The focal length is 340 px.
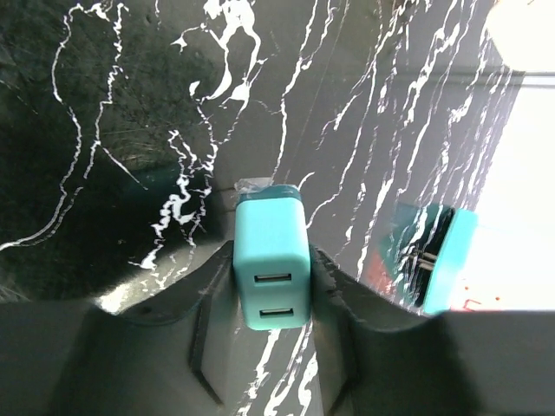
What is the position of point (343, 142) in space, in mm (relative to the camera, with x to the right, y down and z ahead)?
(42, -44, 218)

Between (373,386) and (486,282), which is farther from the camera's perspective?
(486,282)

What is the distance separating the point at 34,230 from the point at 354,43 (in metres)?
0.185

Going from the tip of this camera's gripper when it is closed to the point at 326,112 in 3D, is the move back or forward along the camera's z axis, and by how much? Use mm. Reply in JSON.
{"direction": "forward", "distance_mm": 47}

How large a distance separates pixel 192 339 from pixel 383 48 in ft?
0.714

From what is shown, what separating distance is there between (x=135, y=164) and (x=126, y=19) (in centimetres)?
4.7

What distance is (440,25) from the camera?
0.914 ft

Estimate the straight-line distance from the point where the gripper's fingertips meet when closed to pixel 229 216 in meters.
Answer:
0.031

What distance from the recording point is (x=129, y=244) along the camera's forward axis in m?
0.129

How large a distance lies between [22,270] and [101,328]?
0.281 feet

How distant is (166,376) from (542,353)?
6.1cm

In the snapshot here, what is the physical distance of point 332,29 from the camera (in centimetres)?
18.0

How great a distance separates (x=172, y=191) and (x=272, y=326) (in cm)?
6.7

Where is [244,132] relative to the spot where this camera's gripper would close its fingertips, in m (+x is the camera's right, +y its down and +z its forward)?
(-0.014, -0.056, 0.007)

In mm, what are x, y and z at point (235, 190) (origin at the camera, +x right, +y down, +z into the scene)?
(-21, -10, 161)

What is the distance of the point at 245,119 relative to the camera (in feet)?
0.506

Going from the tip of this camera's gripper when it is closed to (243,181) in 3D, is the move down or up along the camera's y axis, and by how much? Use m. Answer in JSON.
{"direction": "up", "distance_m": 0.033}

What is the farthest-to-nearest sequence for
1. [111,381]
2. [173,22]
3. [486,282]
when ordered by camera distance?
[486,282] → [173,22] → [111,381]

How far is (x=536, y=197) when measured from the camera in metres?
0.566

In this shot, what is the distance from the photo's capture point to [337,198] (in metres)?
0.232

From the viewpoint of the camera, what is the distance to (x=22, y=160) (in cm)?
9.7

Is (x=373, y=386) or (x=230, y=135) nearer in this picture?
(x=373, y=386)

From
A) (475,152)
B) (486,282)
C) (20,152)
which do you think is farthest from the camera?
(475,152)

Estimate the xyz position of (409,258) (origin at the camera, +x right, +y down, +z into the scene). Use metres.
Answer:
(0.149, 0.054, 0.383)

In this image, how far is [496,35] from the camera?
0.260 metres

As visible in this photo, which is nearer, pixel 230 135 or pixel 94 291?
pixel 94 291

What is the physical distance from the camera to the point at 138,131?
0.393 feet
